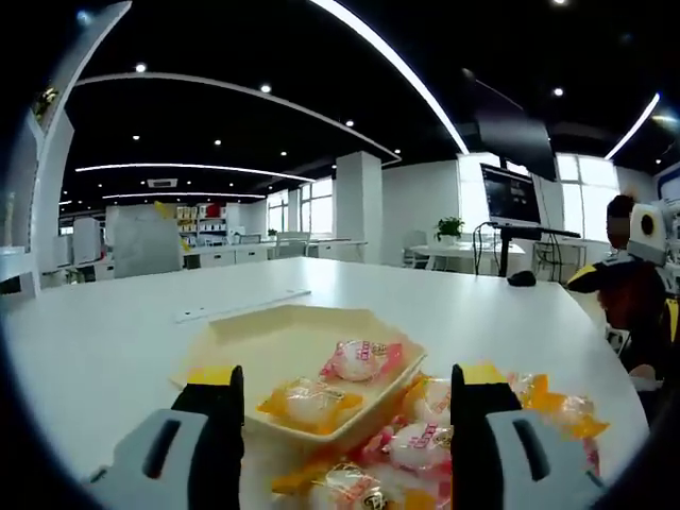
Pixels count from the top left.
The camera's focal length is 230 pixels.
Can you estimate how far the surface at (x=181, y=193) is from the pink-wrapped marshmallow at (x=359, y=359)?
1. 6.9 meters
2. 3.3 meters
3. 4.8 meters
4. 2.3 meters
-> 1
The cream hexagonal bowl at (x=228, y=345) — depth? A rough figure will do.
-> 0.2 meters
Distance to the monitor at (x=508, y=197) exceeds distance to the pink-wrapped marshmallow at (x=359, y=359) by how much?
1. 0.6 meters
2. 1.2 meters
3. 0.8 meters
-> 1
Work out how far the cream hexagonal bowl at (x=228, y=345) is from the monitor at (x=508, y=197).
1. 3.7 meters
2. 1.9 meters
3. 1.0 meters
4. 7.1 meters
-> 3
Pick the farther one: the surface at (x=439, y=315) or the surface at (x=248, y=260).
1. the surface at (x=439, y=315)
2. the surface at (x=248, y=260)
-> 2
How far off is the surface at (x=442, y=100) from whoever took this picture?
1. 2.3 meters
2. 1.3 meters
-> 1
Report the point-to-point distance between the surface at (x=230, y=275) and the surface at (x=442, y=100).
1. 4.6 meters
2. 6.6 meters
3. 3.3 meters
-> 3
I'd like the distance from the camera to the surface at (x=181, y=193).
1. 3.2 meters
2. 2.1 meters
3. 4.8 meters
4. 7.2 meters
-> 3
